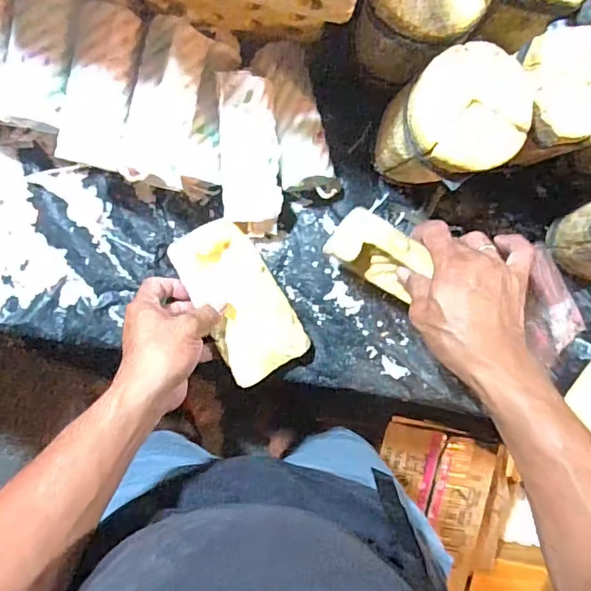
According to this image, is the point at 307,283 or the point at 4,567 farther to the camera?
the point at 307,283

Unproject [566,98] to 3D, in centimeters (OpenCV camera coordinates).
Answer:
(20.8, -15.1, 39.4)

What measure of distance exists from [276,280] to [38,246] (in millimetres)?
248

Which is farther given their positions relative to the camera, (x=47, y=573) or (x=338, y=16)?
(x=338, y=16)

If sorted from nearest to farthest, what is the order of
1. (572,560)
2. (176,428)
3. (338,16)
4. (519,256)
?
(572,560) < (338,16) < (519,256) < (176,428)

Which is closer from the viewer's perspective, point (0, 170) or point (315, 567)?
point (315, 567)

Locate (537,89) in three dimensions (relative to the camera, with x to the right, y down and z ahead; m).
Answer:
(0.184, -0.157, 0.390)

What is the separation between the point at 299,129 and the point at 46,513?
37.8 centimetres

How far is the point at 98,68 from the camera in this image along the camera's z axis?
0.439 m

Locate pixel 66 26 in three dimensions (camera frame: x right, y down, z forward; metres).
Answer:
(-0.204, -0.240, 0.457)

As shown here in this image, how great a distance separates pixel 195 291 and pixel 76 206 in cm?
15.6

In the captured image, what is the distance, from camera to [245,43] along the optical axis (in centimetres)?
49.8

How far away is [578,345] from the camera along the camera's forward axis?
0.551 meters

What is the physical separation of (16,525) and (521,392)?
0.355 m

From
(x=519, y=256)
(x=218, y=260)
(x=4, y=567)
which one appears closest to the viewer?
(x=4, y=567)

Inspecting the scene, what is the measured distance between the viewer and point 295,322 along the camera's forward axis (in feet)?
1.731

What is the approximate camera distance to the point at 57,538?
0.343 meters

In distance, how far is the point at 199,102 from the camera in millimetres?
484

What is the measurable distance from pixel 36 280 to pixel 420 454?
0.700 metres

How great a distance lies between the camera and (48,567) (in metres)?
0.334

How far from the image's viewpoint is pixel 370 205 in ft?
1.765

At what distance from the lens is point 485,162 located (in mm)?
394

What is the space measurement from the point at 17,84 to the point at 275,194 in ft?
0.806
